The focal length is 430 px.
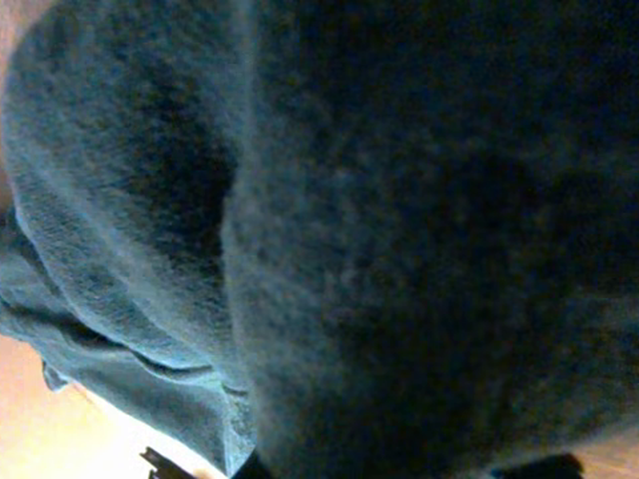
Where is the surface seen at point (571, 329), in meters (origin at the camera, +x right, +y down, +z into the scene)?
(0.042, 0.015, 0.070)

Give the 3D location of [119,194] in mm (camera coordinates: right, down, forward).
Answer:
(-46, -10, 100)

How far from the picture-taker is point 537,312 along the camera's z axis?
0.069 metres

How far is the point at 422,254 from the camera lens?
0.070m

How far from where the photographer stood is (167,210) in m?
0.098

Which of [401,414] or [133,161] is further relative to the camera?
[133,161]

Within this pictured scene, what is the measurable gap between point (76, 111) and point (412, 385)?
0.091 meters

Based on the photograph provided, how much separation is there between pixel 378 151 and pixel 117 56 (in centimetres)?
5.8

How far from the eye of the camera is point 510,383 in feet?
0.243

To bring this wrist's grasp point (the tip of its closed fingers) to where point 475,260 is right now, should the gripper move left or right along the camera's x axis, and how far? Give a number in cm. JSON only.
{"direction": "right", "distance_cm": 2.1}

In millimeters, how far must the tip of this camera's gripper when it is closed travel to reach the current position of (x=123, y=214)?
64

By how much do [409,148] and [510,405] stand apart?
0.049m

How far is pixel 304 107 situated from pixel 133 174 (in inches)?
1.88

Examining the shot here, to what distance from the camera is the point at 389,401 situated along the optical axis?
2.95 inches

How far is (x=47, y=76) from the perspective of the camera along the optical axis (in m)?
0.098

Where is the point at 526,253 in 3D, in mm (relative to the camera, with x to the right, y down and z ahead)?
(33, 2, 66)

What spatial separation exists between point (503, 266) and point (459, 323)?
0.039ft

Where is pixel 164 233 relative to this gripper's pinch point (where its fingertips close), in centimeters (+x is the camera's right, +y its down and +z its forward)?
(-3.9, -3.6, 0.5)

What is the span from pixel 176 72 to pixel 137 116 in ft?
0.052

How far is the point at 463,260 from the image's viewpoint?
68 millimetres

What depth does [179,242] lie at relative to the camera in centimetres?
10.0

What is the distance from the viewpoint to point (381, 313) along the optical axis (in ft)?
0.243

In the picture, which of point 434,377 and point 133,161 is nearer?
point 434,377
